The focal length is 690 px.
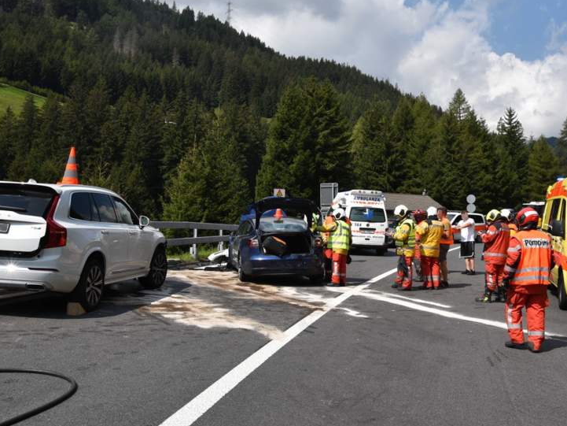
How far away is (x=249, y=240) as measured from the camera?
1415cm

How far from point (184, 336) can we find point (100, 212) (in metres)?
3.12

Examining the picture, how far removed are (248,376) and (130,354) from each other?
1.49 metres

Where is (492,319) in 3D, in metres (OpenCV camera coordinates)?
(3.21, 1.63, 10.42)

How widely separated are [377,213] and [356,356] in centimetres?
2176

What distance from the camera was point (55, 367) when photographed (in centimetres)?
642

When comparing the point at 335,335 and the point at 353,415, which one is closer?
the point at 353,415

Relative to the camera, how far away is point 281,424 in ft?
16.0

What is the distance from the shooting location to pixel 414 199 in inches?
2856

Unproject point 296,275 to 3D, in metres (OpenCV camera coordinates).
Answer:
(0.27, 1.28, 14.23)

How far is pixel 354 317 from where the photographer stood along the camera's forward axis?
33.2 ft

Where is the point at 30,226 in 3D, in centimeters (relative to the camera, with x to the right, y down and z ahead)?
(-317, 16, 880)

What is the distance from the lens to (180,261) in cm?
1881

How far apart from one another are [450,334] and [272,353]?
284 cm

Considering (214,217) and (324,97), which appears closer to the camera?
(214,217)

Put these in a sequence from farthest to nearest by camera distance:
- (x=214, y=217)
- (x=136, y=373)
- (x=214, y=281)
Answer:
(x=214, y=217) > (x=214, y=281) > (x=136, y=373)

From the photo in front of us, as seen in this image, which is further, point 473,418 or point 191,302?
point 191,302

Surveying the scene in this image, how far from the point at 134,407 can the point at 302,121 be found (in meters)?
68.0

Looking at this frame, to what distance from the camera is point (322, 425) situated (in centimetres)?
488

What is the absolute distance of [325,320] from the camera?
31.9 ft

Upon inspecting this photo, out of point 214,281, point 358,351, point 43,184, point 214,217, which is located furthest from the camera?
point 214,217

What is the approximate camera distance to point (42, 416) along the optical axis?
494 cm

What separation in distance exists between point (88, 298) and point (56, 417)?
473cm
